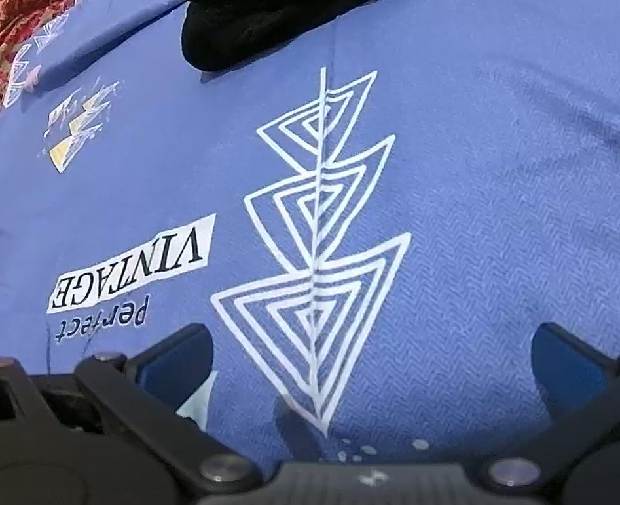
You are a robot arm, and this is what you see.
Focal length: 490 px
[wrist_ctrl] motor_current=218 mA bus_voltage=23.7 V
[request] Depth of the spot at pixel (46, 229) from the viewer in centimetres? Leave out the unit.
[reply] 32.5
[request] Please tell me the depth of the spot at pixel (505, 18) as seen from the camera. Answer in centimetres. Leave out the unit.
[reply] 17.9
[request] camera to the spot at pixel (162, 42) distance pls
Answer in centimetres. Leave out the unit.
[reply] 42.1
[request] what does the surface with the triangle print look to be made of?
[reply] woven fabric
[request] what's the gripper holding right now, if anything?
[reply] nothing, jaws are empty
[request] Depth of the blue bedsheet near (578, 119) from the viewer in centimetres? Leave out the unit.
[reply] 13.4
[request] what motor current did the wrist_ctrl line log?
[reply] The logged motor current was 218 mA.
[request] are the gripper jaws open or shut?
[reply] open
